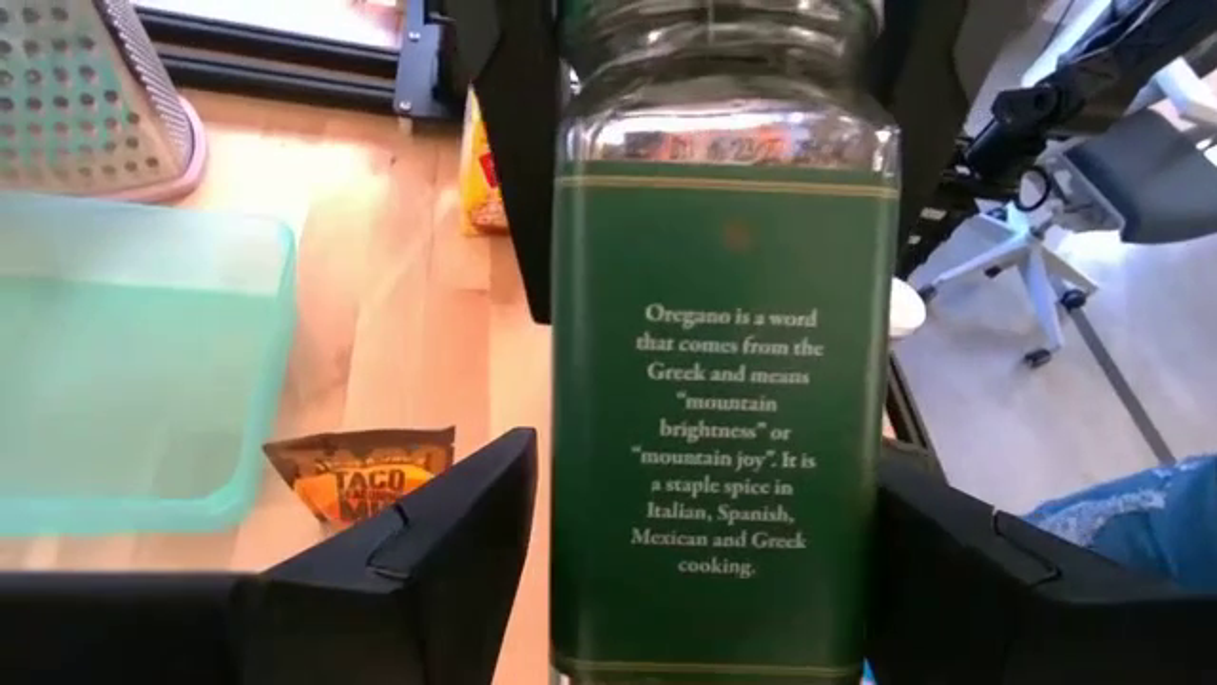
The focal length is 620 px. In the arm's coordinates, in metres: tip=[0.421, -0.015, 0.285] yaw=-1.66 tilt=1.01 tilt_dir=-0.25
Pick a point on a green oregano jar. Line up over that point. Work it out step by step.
Green oregano jar: at (723, 381)
Spot straight below the gripper: (670, 456)
Error right in the picture ≈ -0.007 m (measured parallel to the ground, though from here the point appears right of the landing spot)
Error up in the picture ≈ -0.010 m (measured parallel to the ground, though from here the point appears above the landing spot)
Picture right, in the arm's axes = (cos(yaw), sin(yaw)) = (cos(-1.66), sin(-1.66)) = (-0.089, -0.996)
Picture up, in the arm's axes = (-sin(yaw), cos(yaw)) = (0.996, -0.089)
Move = error right · picture right + error up · picture up = -0.007 · (-0.089, -0.996) + (-0.010) · (0.996, -0.089) = (-0.009, 0.008) m
Target = tip + move = (0.421, -0.015) + (-0.009, 0.008) = (0.412, -0.007) m
Distance to move = √((-0.009)² + 0.008²) = 0.012 m
Already lined up (within 0.02 m)? 0.012 < 0.02, so yes
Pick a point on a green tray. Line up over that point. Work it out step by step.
Green tray: at (115, 362)
Spot straight below the gripper: (670, 456)
Error right in the picture ≈ -0.258 m
Error up in the picture ≈ 0.170 m
Picture right, in the arm's axes = (cos(yaw), sin(yaw)) = (cos(-1.66), sin(-1.66)) = (-0.089, -0.996)
Picture up, in the arm's axes = (-sin(yaw), cos(yaw)) = (0.996, -0.089)
Move = error right · picture right + error up · picture up = -0.258 · (-0.089, -0.996) + 0.170 · (0.996, -0.089) = (0.192, 0.242) m
Target = tip + move = (0.421, -0.015) + (0.192, 0.242) = (0.613, 0.227) m
Distance to move = √(0.192² + 0.242²) = 0.309 m
Already lined up (within 0.02 m)? 0.309 ≥ 0.02, so no
